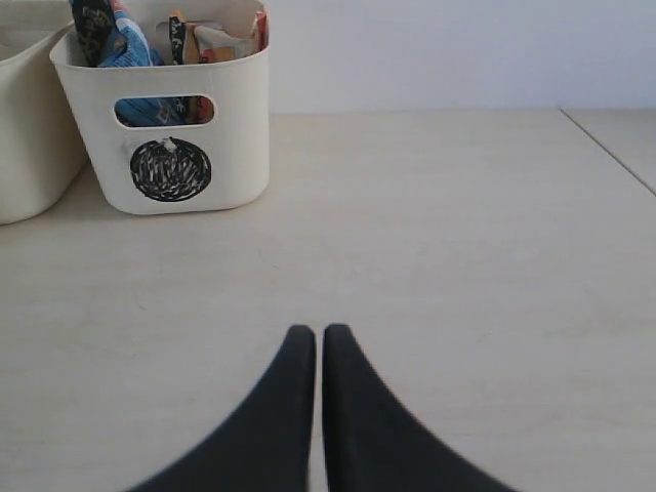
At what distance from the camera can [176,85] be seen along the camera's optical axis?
39.0cm

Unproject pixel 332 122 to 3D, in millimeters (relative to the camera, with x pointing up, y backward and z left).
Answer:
(132, -650, -8)

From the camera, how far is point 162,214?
18.72 inches

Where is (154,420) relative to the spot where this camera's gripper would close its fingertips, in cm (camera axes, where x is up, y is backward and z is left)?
(-8.3, -17.9, 10.1)

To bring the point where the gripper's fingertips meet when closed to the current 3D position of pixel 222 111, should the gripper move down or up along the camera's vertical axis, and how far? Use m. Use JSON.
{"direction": "up", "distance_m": 0.125}

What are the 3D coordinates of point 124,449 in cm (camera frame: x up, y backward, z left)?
(-12.5, -28.5, 11.3)

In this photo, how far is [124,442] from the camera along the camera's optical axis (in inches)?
11.35

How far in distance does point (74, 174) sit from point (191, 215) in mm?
139

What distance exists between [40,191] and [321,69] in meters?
0.35

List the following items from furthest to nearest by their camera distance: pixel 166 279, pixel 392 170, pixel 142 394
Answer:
pixel 392 170 > pixel 166 279 > pixel 142 394

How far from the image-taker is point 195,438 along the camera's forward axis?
0.29 m

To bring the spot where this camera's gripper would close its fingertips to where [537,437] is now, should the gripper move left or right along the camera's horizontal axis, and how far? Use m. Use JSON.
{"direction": "right", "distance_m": 0.121}

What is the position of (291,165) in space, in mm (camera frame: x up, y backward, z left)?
(66, -555, 39)

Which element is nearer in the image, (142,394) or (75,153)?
(142,394)

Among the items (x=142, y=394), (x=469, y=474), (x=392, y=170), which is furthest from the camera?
(x=392, y=170)

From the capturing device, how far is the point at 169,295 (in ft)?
1.26

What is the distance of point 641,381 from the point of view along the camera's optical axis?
1.058 ft

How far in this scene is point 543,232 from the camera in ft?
1.49

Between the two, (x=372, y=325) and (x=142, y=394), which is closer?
(x=142, y=394)

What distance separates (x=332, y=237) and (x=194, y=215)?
134 mm

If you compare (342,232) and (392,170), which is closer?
(342,232)

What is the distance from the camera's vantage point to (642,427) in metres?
0.29

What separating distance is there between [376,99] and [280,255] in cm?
32.4

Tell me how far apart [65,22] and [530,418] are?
0.61 m

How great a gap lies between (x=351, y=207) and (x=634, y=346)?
0.831ft

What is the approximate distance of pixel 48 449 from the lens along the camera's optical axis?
0.28 m

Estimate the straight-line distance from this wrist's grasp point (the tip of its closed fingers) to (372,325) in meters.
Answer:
0.25
